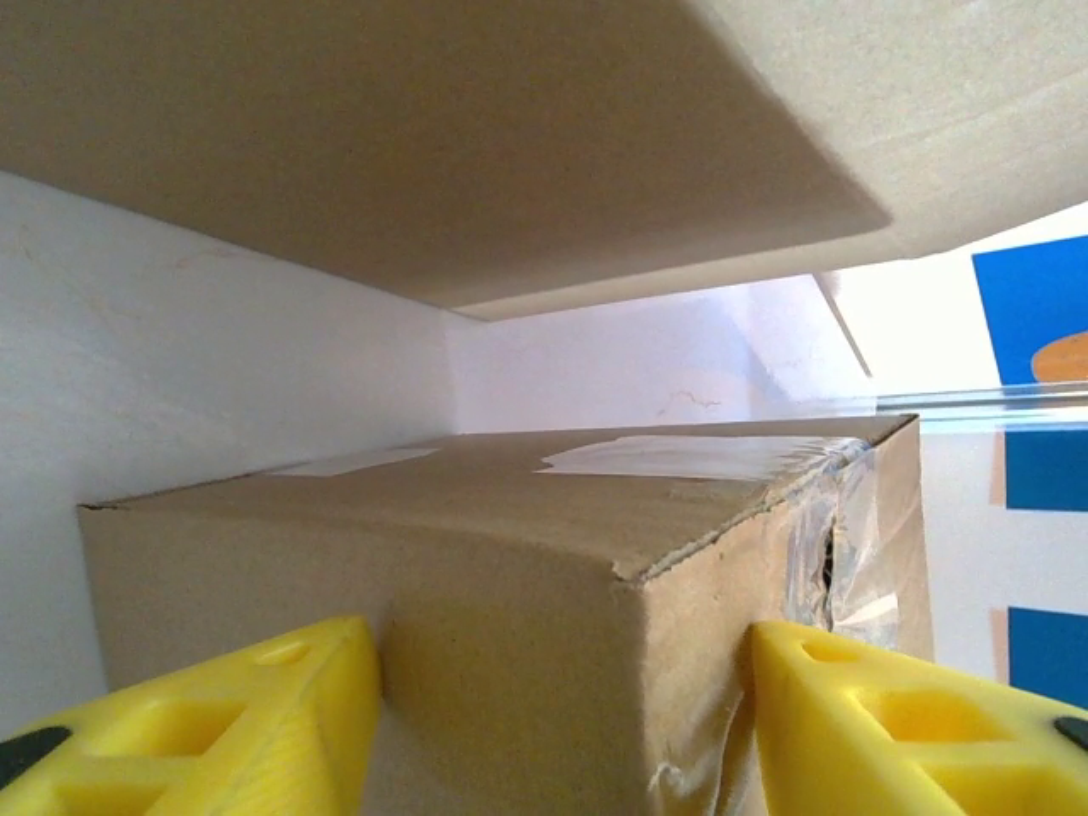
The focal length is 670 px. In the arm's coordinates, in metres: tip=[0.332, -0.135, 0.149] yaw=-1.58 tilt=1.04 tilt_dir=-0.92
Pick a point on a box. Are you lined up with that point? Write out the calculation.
Box: at (561, 590)
Going straight down, the gripper lands at: (556, 655)
Error right in the picture ~ -0.016 m
Error up in the picture ~ 0.013 m
Picture right, in the arm's axes = (cos(yaw), sin(yaw)) = (cos(-1.58), sin(-1.58)) = (-0.009, -1.000)
Picture up, in the arm's axes = (-sin(yaw), cos(yaw)) = (1.000, -0.009)
Move = error right * picture right + error up * picture up = -0.016 * (-0.009, -1.000) + 0.013 * (1.000, -0.009) = (0.013, 0.016) m
Target = tip + move = (0.332, -0.135) + (0.013, 0.016) = (0.345, -0.119) m
Distance to move = sqrt(0.013**2 + 0.016**2) = 0.021 m
Lined up (within 0.02 m)? 0.021 >= 0.02, so no
